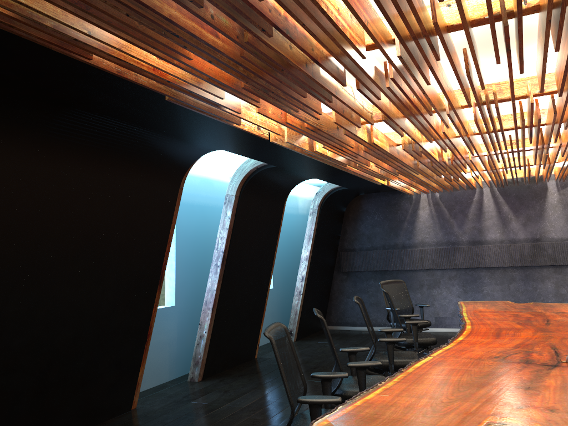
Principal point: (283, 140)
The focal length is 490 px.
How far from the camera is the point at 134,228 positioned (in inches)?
218

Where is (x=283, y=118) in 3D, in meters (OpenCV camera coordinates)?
(-0.01, -0.19, 4.48)

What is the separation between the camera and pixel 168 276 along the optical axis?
7736mm

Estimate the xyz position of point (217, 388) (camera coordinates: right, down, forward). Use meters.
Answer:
(-0.91, 3.41, 6.68)

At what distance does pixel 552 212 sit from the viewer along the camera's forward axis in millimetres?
9806

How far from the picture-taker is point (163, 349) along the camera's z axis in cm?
721

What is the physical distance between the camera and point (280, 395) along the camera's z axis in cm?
621

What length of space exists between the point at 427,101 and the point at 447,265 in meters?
7.24

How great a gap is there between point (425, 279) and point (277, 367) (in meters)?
4.35

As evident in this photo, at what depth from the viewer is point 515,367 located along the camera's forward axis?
3724mm

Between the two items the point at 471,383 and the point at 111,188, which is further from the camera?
the point at 111,188

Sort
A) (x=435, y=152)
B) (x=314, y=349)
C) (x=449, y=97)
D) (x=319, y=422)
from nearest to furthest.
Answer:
1. (x=319, y=422)
2. (x=449, y=97)
3. (x=435, y=152)
4. (x=314, y=349)

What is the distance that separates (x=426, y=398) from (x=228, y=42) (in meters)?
2.53

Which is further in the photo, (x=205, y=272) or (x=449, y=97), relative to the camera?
(x=205, y=272)

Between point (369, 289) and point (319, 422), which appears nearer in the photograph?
point (319, 422)

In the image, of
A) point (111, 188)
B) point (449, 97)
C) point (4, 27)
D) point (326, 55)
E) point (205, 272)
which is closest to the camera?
point (4, 27)

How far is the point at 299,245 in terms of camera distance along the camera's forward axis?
1200 cm

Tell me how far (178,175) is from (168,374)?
3278mm

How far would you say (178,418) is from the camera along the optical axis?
17.9 ft

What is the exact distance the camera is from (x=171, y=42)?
2771 mm

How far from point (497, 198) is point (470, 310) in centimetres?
381

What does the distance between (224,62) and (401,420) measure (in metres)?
2.29

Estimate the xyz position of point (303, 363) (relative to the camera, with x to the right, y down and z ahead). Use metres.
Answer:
(0.31, 3.66, 7.98)
